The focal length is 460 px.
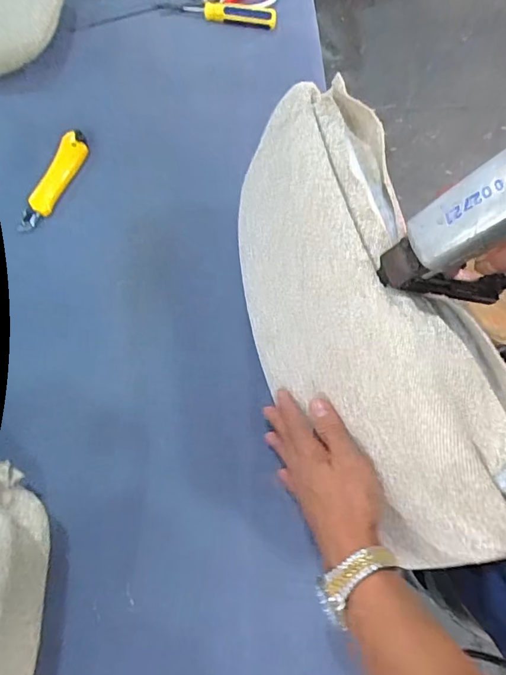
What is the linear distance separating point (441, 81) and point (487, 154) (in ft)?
1.027

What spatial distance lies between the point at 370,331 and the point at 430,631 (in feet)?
0.642

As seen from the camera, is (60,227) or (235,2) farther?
(235,2)

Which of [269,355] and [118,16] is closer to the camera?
[269,355]

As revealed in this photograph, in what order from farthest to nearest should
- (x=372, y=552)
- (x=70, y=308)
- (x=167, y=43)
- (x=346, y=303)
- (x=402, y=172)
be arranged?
(x=402, y=172) → (x=167, y=43) → (x=70, y=308) → (x=346, y=303) → (x=372, y=552)

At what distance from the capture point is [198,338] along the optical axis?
56.5 cm

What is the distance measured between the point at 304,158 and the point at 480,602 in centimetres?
39.5

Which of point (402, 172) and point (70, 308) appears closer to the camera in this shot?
point (70, 308)

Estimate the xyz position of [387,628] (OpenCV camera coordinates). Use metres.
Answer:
(0.083, 0.178, 0.282)

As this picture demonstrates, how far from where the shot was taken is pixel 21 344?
547 millimetres

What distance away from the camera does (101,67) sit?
696 millimetres

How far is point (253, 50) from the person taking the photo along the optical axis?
2.464 ft

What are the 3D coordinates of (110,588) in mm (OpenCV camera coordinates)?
(-136, 240, 439)

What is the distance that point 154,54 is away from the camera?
0.720 metres

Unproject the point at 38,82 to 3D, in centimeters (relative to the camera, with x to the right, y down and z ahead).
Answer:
(-31.0, -36.9, 66.3)

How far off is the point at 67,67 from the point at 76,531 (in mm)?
638

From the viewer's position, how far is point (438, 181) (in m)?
1.601

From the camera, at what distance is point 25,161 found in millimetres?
642

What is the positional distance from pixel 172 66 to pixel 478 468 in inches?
28.12

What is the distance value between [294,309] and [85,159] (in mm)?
409

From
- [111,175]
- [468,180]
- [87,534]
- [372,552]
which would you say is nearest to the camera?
[468,180]

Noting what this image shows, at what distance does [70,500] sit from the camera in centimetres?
47.0

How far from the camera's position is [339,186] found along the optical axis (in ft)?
1.276
